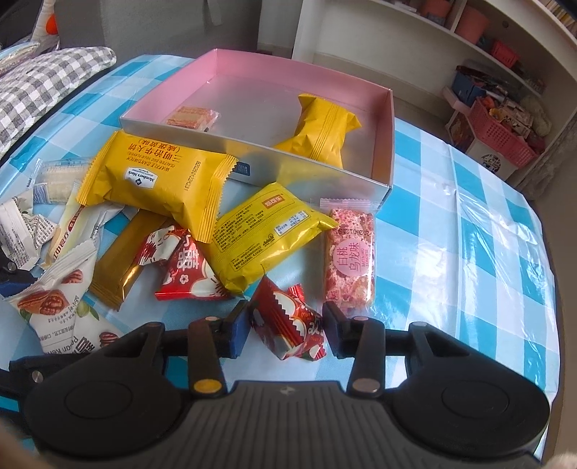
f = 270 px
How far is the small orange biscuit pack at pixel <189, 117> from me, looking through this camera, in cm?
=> Maybe 23.2 cm.
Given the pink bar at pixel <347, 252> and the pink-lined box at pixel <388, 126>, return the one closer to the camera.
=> The pink bar is nearer.
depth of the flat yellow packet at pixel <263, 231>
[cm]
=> Close to 17.1 cm.
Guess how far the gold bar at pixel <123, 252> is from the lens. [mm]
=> Roughly 170 mm from the viewpoint.
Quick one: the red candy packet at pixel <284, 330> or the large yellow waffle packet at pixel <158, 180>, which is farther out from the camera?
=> The large yellow waffle packet is further away.
